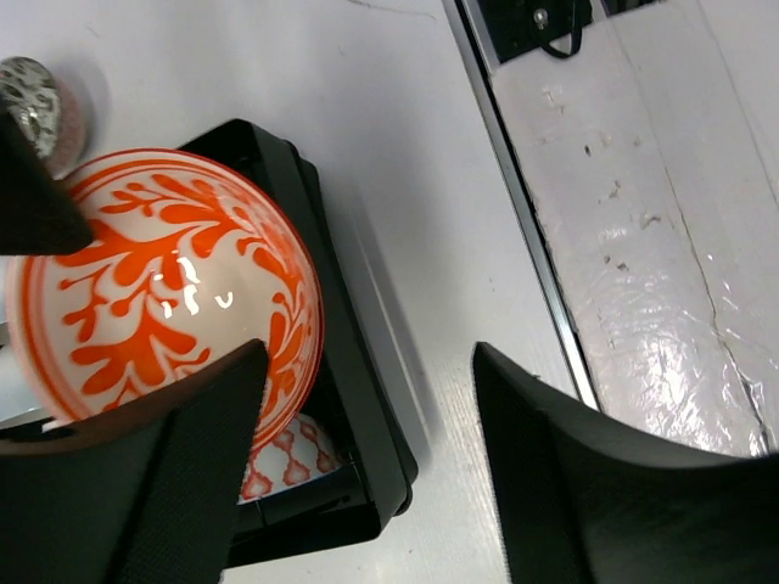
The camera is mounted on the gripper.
The axial distance from the jaws to the red-white bowl at x=196, y=268 is 0.06 m.
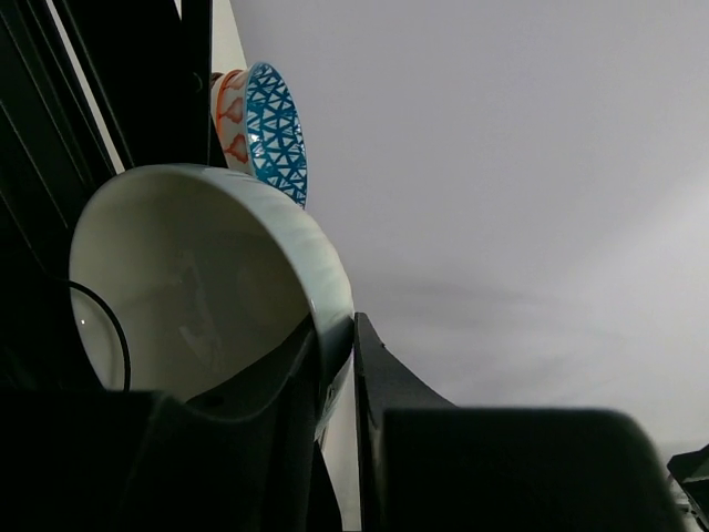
The axial distance from the jaws to the white bowl at x=207, y=265 is 0.03 m.
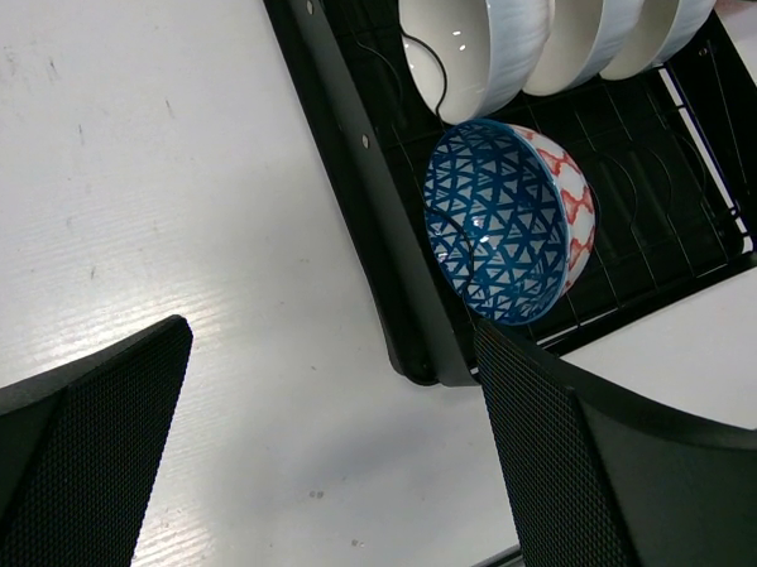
The axial distance from the jaws to the blue bowl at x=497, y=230 is 0.15 m.
